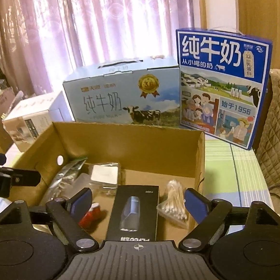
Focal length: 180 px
Please tell me the depth of pixel (15, 86) as seen from the camera. Answer in mm. About 1428 mm
What's the z-distance of pixel (0, 159) from the camera (mm)? About 209 mm
please estimate depth for pixel (198, 214)
Answer in mm. About 103 mm
Report the depth value at the black product box near (136, 210). Answer in mm. About 283 mm
Quick check: how far is pixel (259, 268) from the black product box near (136, 210) (mm)? About 262 mm
what depth is pixel (259, 268) at
Answer in mm. About 36 mm
Quick one: how much further out is pixel (201, 20) than pixel (202, 270) (mm)? About 600 mm
